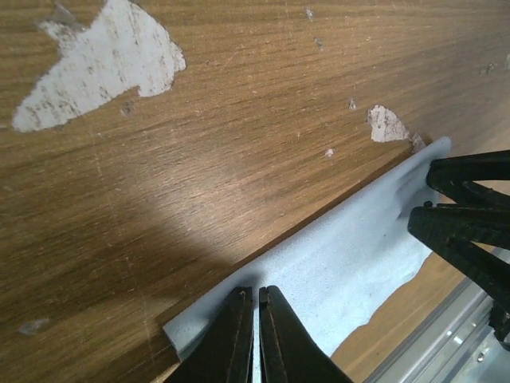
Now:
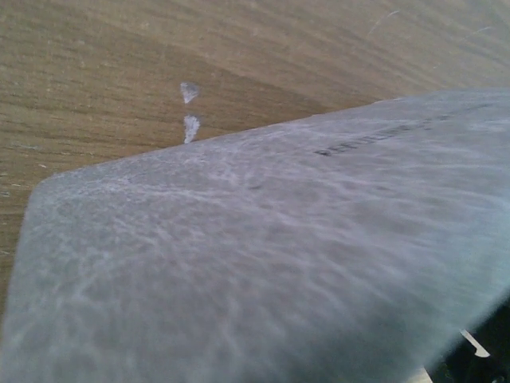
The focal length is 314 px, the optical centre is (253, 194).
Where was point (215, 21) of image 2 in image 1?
out of view
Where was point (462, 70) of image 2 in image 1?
out of view
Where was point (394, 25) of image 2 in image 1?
out of view
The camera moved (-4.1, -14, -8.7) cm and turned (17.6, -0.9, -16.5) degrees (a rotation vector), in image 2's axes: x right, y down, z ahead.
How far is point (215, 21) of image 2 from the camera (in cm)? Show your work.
Match in image 1: out of view, so can't triangulate
Depth ≈ 9.9 cm
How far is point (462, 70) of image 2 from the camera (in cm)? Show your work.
Match in image 1: out of view, so can't triangulate
Depth ≈ 17.2 cm
